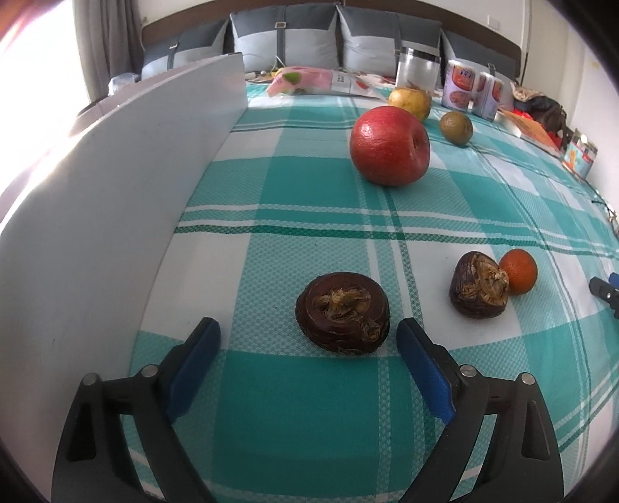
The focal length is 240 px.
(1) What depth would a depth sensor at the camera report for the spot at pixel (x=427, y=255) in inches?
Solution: 5.6
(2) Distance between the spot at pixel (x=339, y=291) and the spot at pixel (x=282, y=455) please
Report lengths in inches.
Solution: 3.1
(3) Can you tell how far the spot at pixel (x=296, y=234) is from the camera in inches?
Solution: 6.0
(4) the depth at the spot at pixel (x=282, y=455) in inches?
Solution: 3.0
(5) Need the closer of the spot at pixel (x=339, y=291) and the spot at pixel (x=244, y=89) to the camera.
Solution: spot at pixel (x=339, y=291)
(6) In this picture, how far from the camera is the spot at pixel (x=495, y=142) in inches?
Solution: 11.3
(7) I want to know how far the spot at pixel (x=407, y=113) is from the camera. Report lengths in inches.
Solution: 5.9
